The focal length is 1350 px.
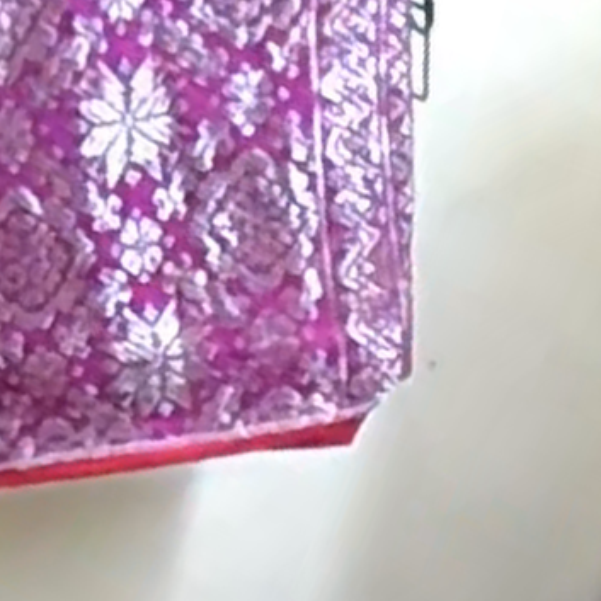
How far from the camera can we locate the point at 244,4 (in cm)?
46.5

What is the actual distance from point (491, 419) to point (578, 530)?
0.383ft

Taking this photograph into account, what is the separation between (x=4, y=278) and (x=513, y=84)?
31.9 centimetres

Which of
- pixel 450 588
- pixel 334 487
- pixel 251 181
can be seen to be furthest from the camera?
pixel 450 588

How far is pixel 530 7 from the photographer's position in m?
0.67

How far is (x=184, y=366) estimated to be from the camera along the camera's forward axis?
511 millimetres

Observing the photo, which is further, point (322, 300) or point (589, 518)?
point (589, 518)

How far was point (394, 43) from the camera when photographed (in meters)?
0.49

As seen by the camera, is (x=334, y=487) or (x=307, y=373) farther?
(x=334, y=487)

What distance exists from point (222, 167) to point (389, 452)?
0.32 m

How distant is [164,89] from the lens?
46.8 cm

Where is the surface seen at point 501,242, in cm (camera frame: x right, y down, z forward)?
(10.7, -3.1, 73.0)

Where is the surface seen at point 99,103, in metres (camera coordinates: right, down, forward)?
(-0.069, -0.068, 0.459)

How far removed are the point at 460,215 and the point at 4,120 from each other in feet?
1.05

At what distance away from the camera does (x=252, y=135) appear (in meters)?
0.48

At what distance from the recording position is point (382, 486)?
0.78 metres

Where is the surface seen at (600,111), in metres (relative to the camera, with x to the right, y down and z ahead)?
(0.157, -0.100, 0.712)

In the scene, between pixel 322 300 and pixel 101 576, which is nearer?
pixel 322 300

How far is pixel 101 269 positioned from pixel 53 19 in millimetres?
95

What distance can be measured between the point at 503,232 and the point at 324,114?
259mm

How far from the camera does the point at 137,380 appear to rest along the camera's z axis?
1.664 ft

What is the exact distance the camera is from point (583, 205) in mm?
738

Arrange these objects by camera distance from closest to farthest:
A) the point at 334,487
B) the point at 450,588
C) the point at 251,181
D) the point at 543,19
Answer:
1. the point at 251,181
2. the point at 543,19
3. the point at 334,487
4. the point at 450,588
